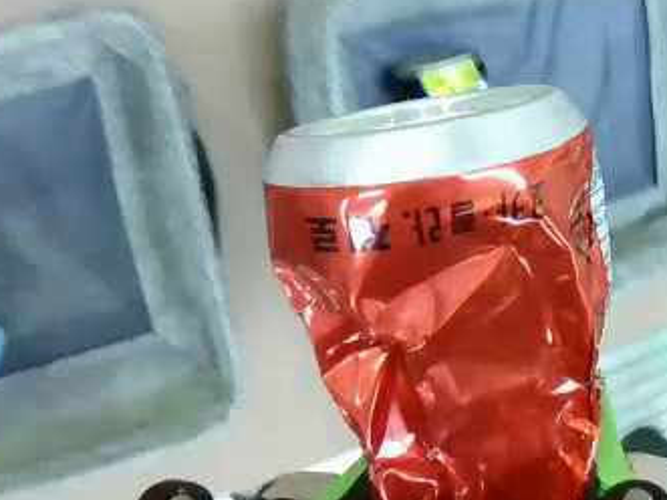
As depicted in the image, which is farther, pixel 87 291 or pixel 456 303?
pixel 87 291

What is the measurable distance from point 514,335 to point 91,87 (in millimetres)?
327

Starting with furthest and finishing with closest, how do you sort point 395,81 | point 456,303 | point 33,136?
1. point 395,81
2. point 33,136
3. point 456,303

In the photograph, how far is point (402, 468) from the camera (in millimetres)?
112

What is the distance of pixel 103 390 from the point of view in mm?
422

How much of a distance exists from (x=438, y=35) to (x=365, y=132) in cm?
32.9

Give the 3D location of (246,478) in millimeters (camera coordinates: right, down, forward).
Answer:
(-62, 155, 482)

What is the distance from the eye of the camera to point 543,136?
0.099 m

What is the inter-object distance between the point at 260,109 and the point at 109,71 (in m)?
0.088

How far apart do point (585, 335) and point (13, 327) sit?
0.378m

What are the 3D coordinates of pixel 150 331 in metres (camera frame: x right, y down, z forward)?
(-0.110, 0.048, 0.425)

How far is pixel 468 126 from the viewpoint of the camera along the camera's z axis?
9.7 centimetres

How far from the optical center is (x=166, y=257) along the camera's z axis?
0.411 m

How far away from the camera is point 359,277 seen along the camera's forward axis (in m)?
0.104

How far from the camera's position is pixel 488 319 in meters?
0.101

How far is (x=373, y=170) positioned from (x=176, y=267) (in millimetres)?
328

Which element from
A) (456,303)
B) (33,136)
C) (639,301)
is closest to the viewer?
(456,303)

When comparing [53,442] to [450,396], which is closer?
[450,396]

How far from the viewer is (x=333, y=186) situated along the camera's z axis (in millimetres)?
102

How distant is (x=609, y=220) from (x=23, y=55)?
0.389 m

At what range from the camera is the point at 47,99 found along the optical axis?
0.367m

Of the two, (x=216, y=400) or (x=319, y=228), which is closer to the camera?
(x=319, y=228)

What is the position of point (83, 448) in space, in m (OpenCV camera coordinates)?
(-0.141, 0.108, 0.381)
